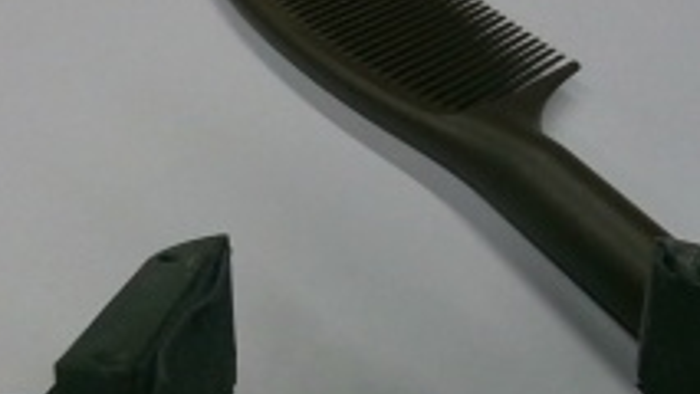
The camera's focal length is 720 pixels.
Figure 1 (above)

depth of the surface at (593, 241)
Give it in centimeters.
13.9 centimetres.

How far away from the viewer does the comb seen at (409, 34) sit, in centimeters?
17.5 centimetres.

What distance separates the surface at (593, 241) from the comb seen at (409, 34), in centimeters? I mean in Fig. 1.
6.9 centimetres.

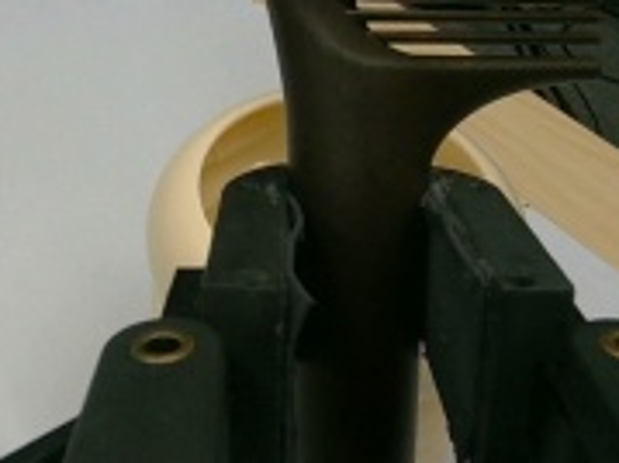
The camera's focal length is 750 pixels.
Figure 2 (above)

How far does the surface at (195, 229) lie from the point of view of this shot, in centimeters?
18.1 centimetres.

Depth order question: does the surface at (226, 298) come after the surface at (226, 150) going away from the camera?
No.

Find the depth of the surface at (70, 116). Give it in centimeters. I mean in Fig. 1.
16.4 centimetres.

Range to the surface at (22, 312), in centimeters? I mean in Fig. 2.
27.4 centimetres.

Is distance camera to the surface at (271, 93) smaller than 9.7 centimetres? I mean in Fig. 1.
No.

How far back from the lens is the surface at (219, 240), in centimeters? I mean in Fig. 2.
8.4 centimetres.

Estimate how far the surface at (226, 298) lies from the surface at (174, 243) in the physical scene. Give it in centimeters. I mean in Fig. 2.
11.2 centimetres.

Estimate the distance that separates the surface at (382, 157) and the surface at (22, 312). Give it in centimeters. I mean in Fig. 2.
21.9 centimetres.

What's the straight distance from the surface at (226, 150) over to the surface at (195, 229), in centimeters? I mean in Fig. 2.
3.6 centimetres.

